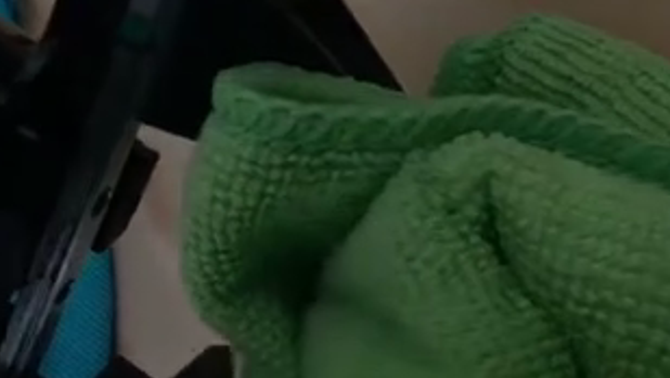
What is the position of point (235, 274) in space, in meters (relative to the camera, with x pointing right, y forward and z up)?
(-0.014, 0.093, -0.012)

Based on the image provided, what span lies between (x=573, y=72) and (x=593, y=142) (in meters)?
0.019

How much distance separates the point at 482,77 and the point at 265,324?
0.052 meters

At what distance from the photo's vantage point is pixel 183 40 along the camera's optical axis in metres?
0.103

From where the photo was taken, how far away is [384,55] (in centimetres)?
16.4

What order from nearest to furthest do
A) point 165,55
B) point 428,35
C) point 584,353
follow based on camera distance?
point 584,353
point 165,55
point 428,35

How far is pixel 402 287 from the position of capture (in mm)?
86

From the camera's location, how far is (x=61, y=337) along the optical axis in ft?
0.771

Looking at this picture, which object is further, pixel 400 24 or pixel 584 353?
pixel 400 24

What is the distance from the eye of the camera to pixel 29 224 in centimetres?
11.7

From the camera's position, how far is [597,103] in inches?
4.31

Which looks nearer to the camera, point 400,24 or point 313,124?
point 313,124

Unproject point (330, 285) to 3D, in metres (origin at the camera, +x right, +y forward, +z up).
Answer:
(-0.001, 0.096, -0.013)

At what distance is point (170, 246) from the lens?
0.721 ft

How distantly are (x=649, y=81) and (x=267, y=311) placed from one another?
6.4 cm

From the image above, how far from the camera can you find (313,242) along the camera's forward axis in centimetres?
9.5

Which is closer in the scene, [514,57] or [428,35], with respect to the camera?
[514,57]

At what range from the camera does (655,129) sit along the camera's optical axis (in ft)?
0.350

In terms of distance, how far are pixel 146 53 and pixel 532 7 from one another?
0.075 metres

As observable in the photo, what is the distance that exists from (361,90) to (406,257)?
0.024 m

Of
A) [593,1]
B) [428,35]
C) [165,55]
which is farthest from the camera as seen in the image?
[428,35]

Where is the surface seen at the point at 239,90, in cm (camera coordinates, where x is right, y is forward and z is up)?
(-1.2, 9.1, 1.2)
